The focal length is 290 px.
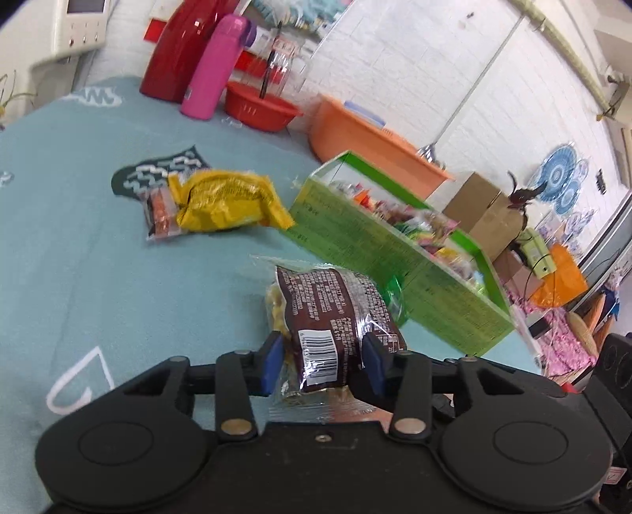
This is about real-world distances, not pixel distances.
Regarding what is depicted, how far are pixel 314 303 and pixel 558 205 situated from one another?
1.521m

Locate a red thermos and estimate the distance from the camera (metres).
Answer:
(177, 51), 0.368 metres

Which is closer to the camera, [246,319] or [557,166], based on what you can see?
[246,319]

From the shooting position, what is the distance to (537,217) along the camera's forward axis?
110.4 centimetres

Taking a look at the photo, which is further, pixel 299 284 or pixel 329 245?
pixel 329 245

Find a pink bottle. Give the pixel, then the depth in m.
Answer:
(215,67), 0.364 m

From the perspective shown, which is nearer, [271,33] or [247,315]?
[247,315]

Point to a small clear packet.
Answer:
(160, 213)

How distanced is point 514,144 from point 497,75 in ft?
0.918

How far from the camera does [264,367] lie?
0.320 feet

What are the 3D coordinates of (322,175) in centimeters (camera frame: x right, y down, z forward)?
(-0.2, -10.8, 32.3)

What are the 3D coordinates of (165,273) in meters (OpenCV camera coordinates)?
(-0.109, 0.002, 0.182)

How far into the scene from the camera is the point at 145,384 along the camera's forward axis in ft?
0.248

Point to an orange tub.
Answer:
(367,138)

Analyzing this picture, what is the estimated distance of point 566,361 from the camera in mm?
864

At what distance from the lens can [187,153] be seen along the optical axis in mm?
313

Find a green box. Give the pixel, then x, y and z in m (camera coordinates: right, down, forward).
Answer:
[395, 253], at (0.065, -0.016, 0.266)

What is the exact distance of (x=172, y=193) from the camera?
0.208 metres

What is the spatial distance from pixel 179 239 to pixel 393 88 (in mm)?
680

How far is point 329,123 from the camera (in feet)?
1.645

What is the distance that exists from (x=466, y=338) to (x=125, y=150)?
0.436 m

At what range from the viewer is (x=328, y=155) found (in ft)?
1.717

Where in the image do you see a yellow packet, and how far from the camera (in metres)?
[229, 198], 0.218 metres
